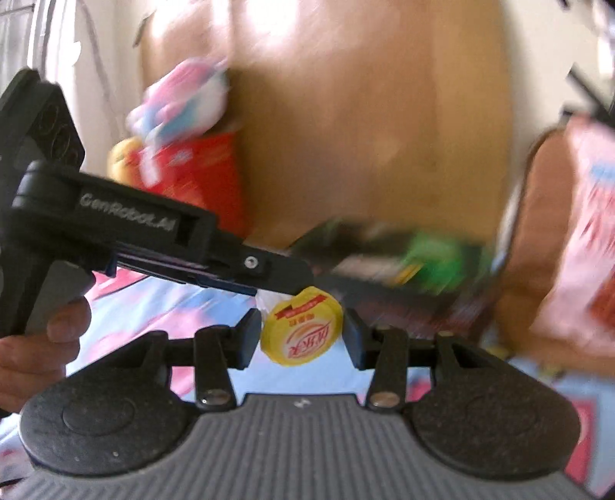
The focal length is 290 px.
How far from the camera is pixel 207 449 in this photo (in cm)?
4.1

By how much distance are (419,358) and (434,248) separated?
0.244 meters

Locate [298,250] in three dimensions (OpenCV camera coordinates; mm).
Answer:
(-3, 2, 291)

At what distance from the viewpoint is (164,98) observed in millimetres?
348

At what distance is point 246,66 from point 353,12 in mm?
203

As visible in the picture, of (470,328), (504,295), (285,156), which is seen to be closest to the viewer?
(470,328)

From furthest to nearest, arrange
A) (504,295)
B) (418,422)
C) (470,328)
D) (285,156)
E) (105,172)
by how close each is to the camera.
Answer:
(105,172) → (285,156) → (504,295) → (470,328) → (418,422)

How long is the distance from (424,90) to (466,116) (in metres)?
0.058

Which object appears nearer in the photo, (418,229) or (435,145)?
(435,145)

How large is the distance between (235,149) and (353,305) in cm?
36.2

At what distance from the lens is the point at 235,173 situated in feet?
1.550

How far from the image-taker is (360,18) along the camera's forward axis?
0.271 meters

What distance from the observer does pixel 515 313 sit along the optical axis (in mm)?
269

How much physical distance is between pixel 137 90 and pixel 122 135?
0.490 ft

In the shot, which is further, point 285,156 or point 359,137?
point 285,156

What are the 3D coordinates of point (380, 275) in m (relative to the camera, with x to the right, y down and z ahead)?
(0.069, 0.024, 0.242)

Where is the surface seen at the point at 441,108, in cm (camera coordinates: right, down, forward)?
(16.4, -16.4, 27.8)

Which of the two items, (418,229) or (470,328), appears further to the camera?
(418,229)

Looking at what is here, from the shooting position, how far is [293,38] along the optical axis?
335 millimetres

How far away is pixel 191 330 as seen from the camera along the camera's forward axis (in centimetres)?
30.3

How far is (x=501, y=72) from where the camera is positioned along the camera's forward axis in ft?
0.700

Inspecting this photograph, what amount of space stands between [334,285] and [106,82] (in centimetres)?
83.5

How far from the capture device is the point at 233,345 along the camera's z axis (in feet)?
0.290
